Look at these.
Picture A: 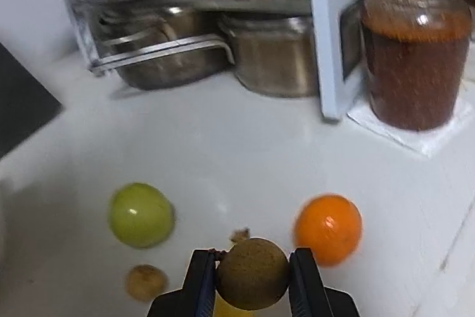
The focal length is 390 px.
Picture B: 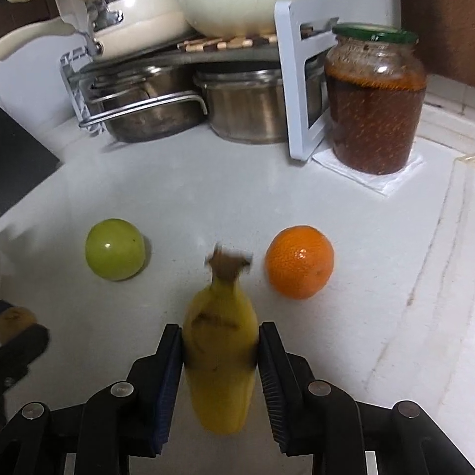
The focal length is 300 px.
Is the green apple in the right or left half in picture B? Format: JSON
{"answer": "left"}
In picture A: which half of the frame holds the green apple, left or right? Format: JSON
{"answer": "left"}
